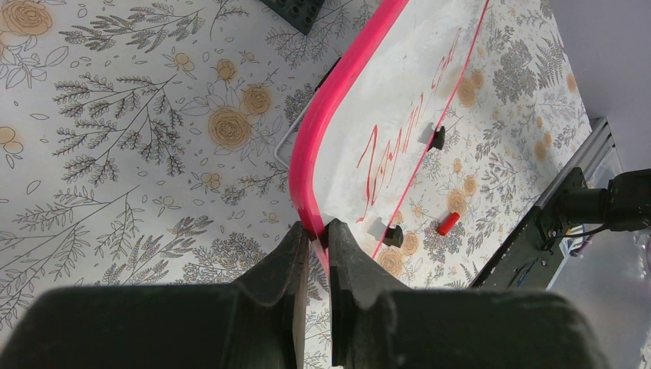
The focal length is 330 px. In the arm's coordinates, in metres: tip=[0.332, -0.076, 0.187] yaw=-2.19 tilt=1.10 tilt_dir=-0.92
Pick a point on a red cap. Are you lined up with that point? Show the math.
Red cap: pixel (451, 221)
Spot straight below the gripper: (228, 231)
Error right in the picture ≈ 0.297 m
Error up in the picture ≈ 0.018 m
Picture right, in the arm's axes = (cos(yaw), sin(yaw)) = (cos(-2.19), sin(-2.19)) = (-0.580, -0.814)
Picture up, in the arm's axes = (-sin(yaw), cos(yaw)) = (0.814, -0.580)
Move = error right * picture right + error up * picture up = 0.297 * (-0.580, -0.814) + 0.018 * (0.814, -0.580) = (-0.158, -0.252) m
New position = tip + move = (0.332, -0.076) + (-0.158, -0.252) = (0.174, -0.328) m
Distance to move = sqrt((-0.158)^2 + (-0.252)^2) = 0.297 m
Lined up (within 0.02 m)? 0.297 >= 0.02, so no
